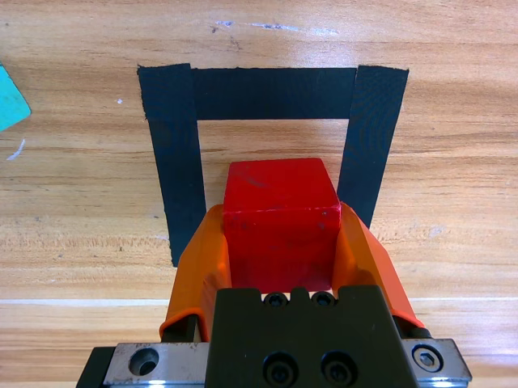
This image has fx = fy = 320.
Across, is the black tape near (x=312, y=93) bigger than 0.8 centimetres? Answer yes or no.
yes
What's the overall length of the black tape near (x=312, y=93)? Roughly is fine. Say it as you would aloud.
six centimetres
